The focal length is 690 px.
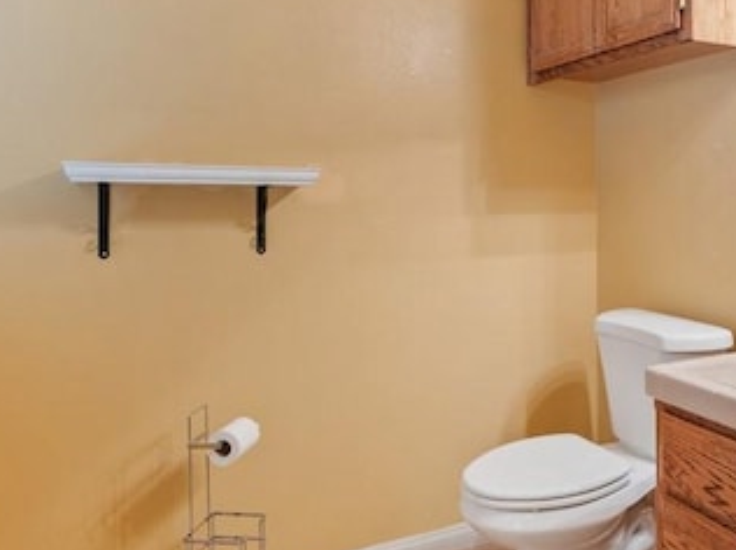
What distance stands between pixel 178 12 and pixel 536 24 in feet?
3.58

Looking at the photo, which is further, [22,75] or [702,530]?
[22,75]

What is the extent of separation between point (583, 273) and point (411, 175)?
0.74m

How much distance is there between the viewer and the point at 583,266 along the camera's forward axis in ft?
7.90

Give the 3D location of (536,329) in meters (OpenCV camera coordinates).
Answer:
(0.60, 0.19, 2.38)

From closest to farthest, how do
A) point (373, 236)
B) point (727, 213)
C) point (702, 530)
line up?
1. point (702, 530)
2. point (727, 213)
3. point (373, 236)

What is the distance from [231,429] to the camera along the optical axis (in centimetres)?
190

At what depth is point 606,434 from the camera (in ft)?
8.05

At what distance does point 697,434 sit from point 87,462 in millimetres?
1516

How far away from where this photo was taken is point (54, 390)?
1961mm

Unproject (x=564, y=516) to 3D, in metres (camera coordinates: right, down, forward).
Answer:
(0.48, 0.57, 1.68)

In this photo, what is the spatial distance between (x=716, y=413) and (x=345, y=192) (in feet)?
4.05

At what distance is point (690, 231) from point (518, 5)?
0.95m

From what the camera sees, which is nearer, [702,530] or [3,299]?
[702,530]

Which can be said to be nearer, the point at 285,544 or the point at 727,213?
the point at 727,213

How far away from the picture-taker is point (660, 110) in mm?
2030

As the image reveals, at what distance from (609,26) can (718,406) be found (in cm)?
110

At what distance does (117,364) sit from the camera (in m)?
2.00

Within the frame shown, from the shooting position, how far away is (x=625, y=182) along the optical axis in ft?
7.29

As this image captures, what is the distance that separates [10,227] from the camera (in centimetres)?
189

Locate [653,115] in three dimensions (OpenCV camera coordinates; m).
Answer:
(0.92, -0.51, 2.06)

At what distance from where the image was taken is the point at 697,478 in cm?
132

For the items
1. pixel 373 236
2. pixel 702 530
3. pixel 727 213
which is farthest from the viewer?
pixel 373 236
